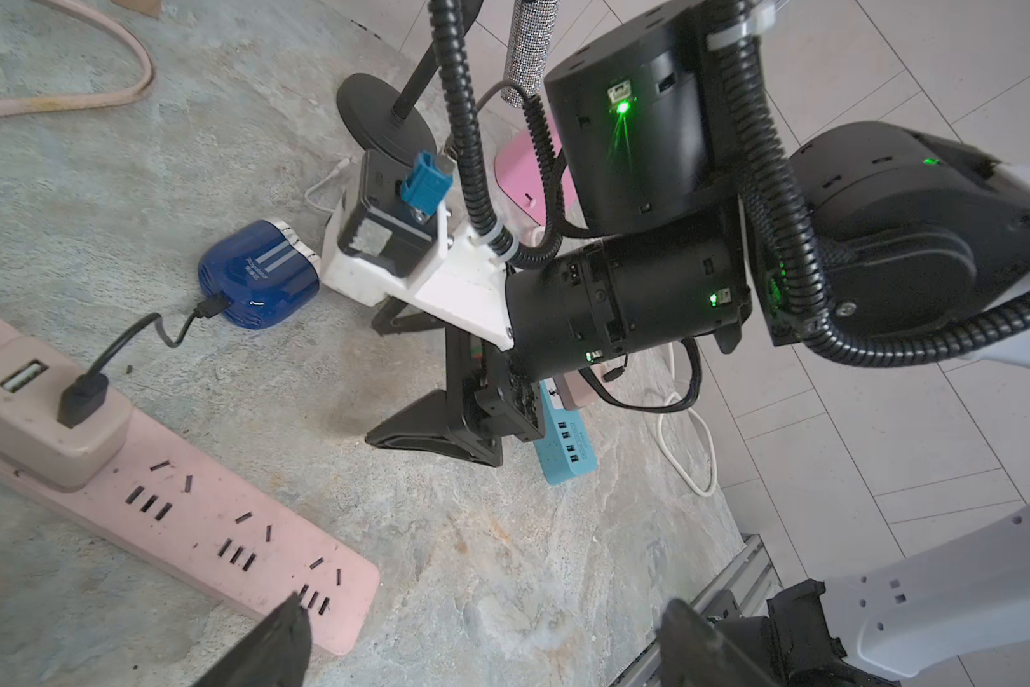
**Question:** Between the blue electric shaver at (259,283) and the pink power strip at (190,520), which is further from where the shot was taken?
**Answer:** The blue electric shaver.

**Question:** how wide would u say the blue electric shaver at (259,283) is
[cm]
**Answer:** 6.1 centimetres.

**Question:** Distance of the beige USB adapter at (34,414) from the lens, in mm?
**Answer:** 158 millimetres.

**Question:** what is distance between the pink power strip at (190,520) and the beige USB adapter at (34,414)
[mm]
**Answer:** 72 millimetres.

